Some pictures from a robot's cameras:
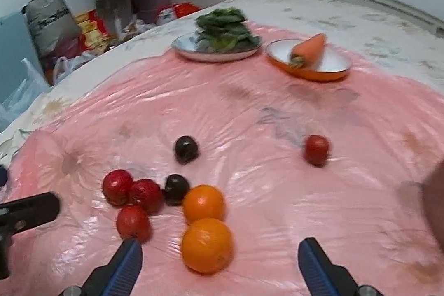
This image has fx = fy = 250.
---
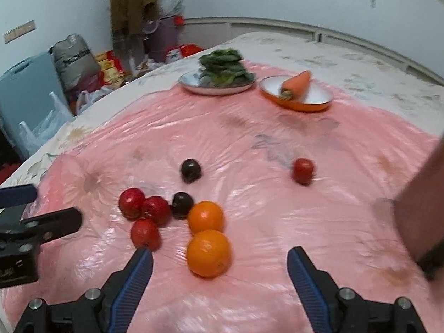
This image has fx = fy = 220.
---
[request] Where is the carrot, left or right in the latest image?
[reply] right
